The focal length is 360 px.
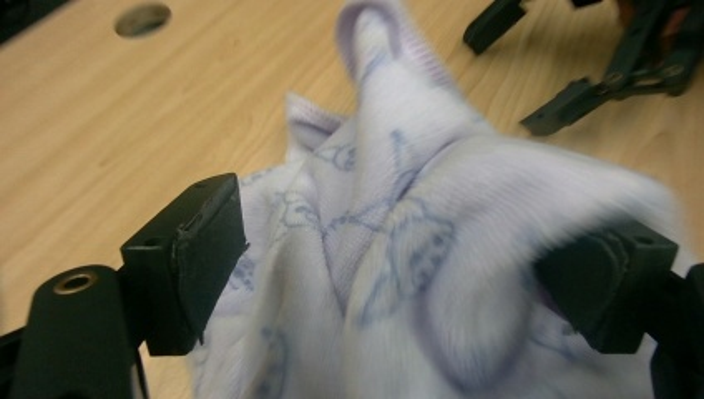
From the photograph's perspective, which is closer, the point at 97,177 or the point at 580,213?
the point at 580,213

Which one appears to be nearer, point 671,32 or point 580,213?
point 580,213

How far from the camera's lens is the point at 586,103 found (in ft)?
0.646

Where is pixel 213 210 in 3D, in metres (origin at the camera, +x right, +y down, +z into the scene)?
(-0.034, 0.003, 0.088)

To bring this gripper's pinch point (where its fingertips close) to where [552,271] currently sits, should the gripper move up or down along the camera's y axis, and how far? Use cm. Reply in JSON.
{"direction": "down", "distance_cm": 2.2}

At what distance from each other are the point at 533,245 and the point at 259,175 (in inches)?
6.33

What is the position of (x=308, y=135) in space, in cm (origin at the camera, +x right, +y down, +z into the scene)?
(-2.8, -4.0, 22.7)

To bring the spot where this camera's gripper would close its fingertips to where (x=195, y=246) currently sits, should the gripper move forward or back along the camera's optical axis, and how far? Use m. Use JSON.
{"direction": "back", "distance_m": 0.030}

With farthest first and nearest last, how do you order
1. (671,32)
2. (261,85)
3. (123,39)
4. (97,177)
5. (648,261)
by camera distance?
(123,39)
(261,85)
(97,177)
(671,32)
(648,261)

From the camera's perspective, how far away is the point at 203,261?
81mm

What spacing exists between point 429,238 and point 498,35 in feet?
0.696

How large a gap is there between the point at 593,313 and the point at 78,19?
0.429 meters

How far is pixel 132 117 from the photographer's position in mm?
257

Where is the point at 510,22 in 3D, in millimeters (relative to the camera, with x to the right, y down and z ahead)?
(109, -122, 247)

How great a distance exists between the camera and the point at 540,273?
0.298ft

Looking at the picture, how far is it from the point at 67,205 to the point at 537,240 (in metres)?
0.260

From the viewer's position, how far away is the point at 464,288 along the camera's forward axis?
0.098 meters

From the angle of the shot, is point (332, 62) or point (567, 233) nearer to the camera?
point (567, 233)

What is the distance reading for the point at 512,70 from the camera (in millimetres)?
259

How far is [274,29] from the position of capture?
0.298m

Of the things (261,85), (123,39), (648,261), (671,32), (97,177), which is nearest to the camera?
(648,261)

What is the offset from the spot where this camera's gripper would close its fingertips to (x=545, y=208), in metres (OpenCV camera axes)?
(0.042, 0.007, -0.020)

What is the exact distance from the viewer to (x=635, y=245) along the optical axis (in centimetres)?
6.8

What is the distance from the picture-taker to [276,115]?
0.817 feet

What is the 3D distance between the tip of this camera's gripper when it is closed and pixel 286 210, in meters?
0.084

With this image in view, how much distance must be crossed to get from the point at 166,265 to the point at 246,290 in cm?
11.5

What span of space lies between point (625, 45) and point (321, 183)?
6.81 inches
